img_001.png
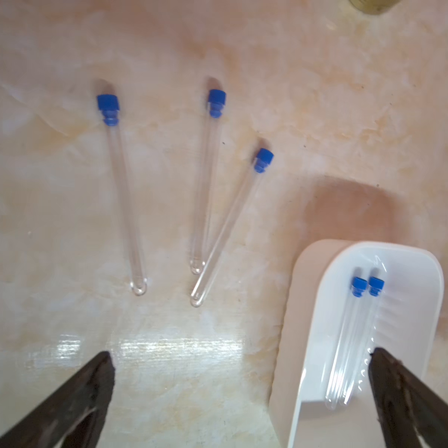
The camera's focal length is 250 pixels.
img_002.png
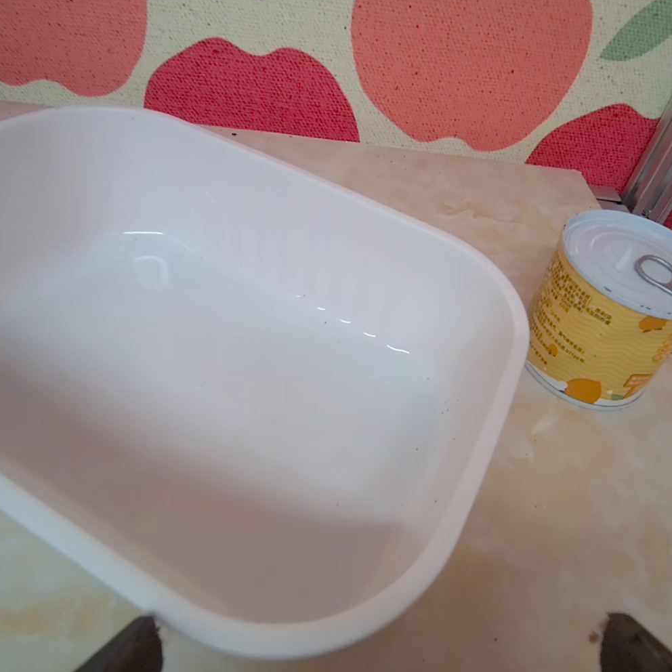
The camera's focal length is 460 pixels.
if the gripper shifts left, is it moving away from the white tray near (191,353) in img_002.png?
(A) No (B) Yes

A

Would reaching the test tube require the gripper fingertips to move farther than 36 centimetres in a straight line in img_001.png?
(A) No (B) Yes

A

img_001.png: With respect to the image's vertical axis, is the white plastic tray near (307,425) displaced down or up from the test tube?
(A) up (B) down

B

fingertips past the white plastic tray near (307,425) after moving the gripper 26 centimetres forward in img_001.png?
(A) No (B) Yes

B

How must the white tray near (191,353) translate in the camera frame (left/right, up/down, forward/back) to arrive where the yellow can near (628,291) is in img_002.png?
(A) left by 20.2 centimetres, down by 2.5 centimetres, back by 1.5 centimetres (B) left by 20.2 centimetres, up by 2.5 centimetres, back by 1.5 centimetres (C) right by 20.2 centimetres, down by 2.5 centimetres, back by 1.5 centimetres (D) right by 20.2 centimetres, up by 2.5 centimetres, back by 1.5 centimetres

D

